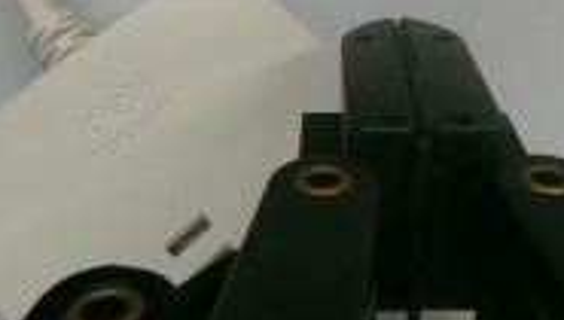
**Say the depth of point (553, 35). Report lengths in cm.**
15.2 centimetres

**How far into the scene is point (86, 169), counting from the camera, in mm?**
115 millimetres

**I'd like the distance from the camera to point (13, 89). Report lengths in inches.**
6.2 inches

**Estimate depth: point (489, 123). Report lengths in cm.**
8.1 centimetres

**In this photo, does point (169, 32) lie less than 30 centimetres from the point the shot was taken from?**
yes

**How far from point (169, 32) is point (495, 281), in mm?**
76 millimetres

